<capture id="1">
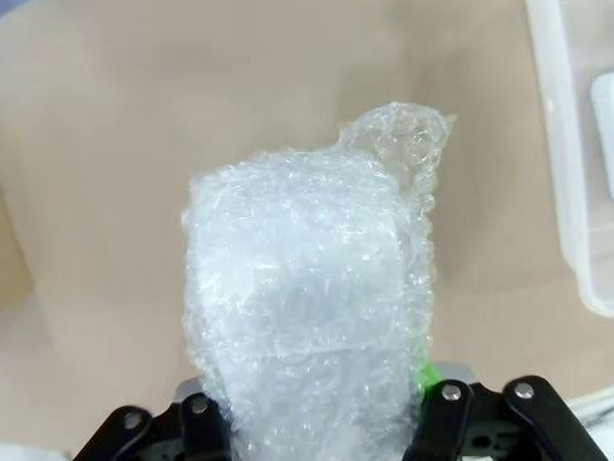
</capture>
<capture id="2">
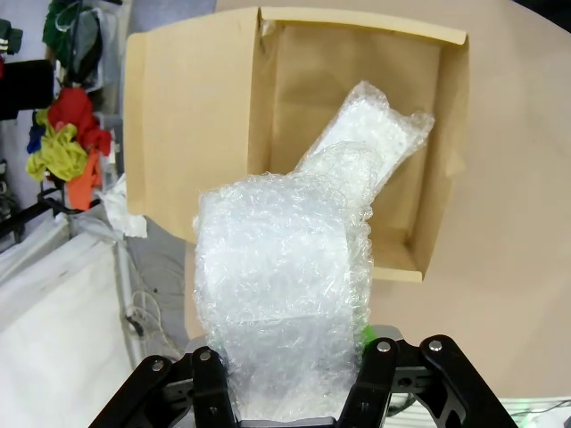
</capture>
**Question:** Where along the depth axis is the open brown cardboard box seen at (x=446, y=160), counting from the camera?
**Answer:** 27.9 cm

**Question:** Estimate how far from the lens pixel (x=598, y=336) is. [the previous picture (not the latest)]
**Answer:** 44.4 cm

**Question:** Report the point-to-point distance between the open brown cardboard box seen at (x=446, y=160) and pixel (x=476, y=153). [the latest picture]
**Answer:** 8.8 cm

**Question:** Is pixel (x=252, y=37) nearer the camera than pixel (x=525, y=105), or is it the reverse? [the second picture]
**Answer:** Pixel (x=252, y=37)

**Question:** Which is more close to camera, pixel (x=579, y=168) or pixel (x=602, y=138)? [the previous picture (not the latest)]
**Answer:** Pixel (x=579, y=168)

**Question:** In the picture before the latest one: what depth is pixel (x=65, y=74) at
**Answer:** 42.8 cm

